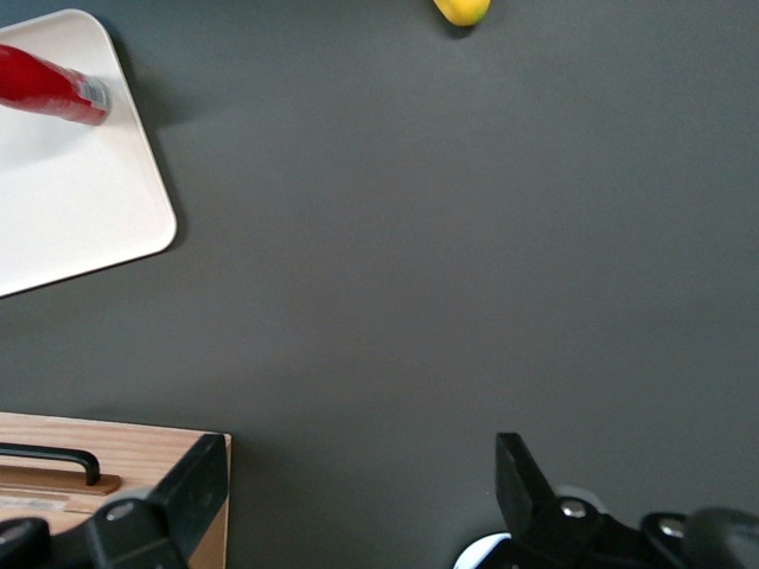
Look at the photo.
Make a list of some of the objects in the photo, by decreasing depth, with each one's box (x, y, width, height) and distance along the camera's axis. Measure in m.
- white tray: [0, 9, 177, 287]; 0.518 m
- wooden box: [0, 413, 229, 156]; 0.500 m
- red bottle: [0, 45, 110, 79]; 0.374 m

